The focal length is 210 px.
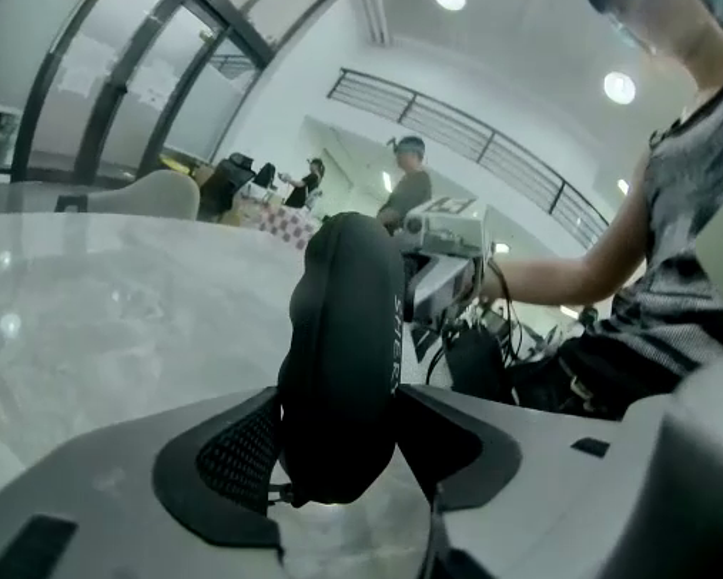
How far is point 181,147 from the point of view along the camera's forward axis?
194.5 cm

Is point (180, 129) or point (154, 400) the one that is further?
point (180, 129)

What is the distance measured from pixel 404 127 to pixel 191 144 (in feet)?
10.621

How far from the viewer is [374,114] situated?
3.059 metres

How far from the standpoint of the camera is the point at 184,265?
288 millimetres

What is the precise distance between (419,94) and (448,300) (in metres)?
4.398

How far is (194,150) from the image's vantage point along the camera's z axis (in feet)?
7.014

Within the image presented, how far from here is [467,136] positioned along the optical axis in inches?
114.82

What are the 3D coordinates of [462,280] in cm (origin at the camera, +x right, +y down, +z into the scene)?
(9.1, -0.8, 18.8)

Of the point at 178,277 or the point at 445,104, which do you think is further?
the point at 445,104

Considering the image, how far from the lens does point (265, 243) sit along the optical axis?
636 millimetres

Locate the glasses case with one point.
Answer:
(341, 318)

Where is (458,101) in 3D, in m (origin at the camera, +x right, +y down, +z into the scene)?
(1.725, -3.119, 2.808)

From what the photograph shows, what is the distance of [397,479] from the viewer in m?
0.191

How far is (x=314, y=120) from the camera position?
3.231 metres

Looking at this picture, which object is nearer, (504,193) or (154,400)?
(154,400)

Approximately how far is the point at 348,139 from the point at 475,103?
232.3 centimetres

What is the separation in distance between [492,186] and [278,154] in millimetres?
3589
